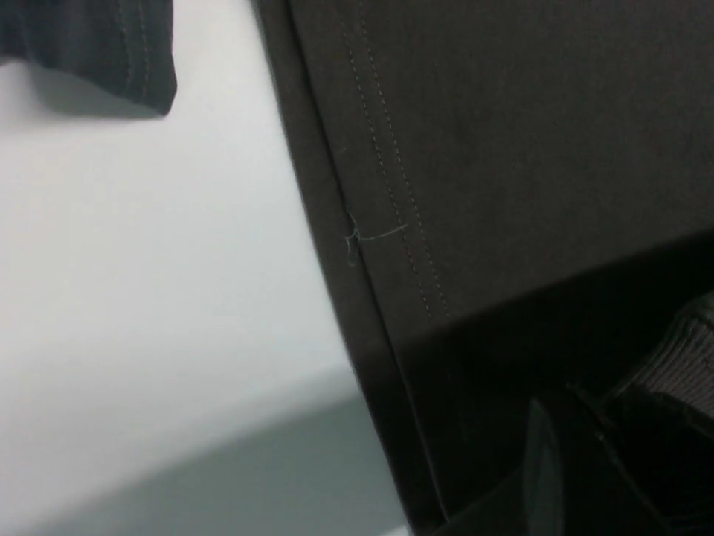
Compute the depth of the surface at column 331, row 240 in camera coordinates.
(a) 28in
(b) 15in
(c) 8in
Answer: c
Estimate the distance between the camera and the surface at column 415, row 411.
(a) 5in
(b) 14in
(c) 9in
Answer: c
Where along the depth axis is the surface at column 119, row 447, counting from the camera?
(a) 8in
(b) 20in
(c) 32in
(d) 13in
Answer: a
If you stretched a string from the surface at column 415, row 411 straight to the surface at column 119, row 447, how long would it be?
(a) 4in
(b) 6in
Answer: a
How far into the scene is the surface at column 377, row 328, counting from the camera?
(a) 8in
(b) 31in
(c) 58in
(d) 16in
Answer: a
